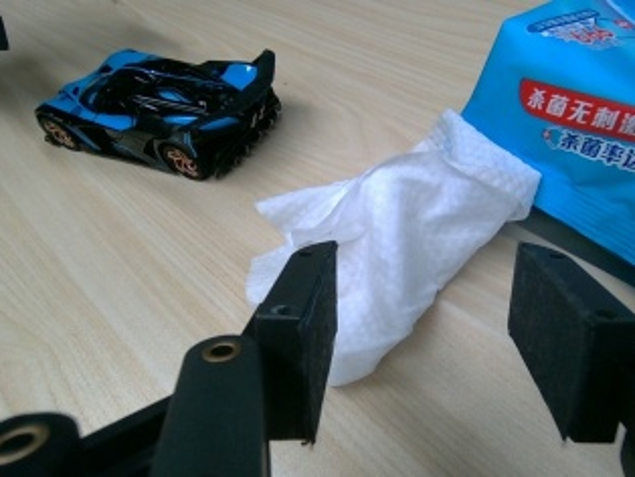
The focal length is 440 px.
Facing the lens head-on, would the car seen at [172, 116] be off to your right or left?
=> right
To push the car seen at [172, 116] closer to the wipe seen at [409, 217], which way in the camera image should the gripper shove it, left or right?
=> right
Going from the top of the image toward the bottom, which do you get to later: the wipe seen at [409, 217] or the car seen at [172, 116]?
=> the wipe
